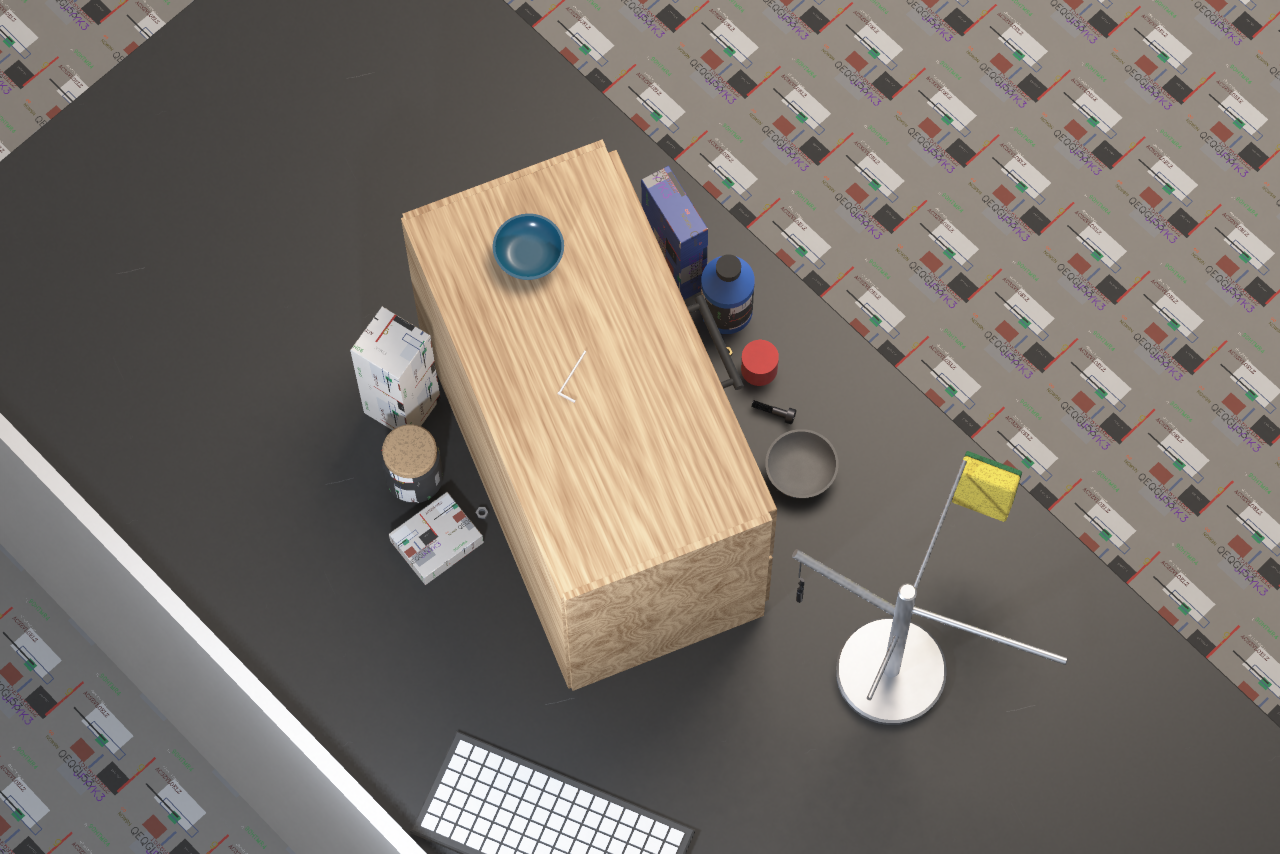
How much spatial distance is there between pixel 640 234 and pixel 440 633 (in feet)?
1.81

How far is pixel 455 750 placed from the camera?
412.3cm

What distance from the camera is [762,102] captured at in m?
5.20

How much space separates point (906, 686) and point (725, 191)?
1205 millimetres

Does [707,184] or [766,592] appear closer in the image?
[766,592]

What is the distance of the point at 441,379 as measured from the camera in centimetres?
427.4

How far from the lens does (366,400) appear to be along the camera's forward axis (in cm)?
423.4

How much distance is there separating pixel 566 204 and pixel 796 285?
441 millimetres

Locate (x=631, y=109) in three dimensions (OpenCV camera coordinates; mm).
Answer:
(-12, -464, 5196)

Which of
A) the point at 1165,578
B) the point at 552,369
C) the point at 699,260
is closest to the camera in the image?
the point at 552,369

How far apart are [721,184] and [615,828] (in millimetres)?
1346

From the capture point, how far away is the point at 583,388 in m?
3.93

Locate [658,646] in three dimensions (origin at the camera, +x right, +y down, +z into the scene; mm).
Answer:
(22, 255, 4136)

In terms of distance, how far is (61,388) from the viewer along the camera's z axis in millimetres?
4300

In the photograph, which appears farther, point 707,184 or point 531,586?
point 707,184

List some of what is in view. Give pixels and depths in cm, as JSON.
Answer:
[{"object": "keyboard", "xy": [533, 810], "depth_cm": 409.7}, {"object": "sponge", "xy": [987, 486], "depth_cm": 399.1}]

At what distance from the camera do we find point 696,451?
3900 millimetres

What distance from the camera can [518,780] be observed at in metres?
4.11
